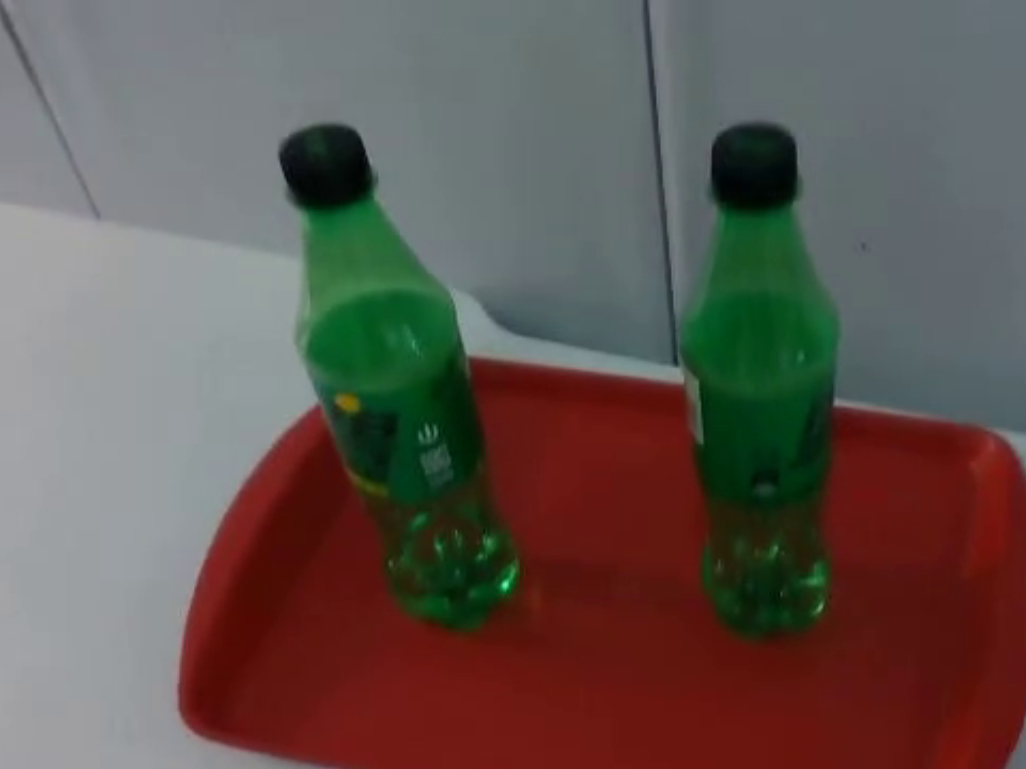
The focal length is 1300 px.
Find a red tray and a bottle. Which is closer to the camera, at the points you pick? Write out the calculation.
Red tray: at (841, 748), depth ≈ 56.4 cm
Bottle: at (379, 342), depth ≈ 49.0 cm
Compare the depths: 49.0 < 56.4
Answer: bottle
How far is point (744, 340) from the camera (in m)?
0.48
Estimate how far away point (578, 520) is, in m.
0.66
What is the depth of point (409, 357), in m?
0.50
